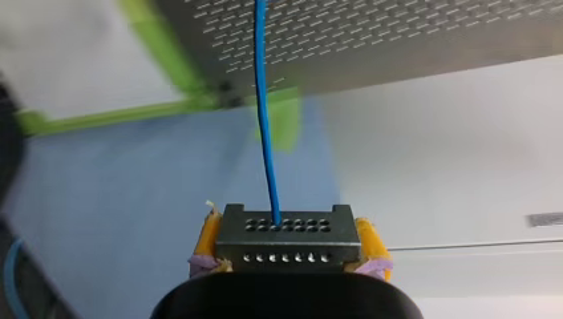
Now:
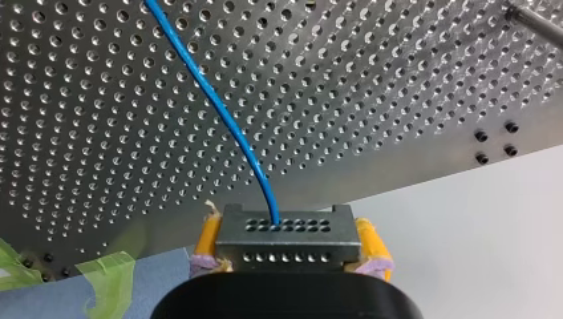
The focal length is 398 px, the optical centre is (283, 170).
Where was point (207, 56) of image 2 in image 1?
out of view
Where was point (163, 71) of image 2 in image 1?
out of view
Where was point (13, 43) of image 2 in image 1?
out of view
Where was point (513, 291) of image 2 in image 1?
out of view
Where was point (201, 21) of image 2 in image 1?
out of view
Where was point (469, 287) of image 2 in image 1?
out of view
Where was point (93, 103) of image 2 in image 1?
out of view
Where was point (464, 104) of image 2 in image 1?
out of view
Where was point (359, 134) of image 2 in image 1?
out of view
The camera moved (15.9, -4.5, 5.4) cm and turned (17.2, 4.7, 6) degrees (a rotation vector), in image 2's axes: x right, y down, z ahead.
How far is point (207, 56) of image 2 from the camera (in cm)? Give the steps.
Same point in image 1: out of view, so can't triangulate
Depth ≈ 33.7 cm
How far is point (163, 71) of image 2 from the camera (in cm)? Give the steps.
Same point in image 1: out of view, so can't triangulate
Depth ≈ 34.2 cm
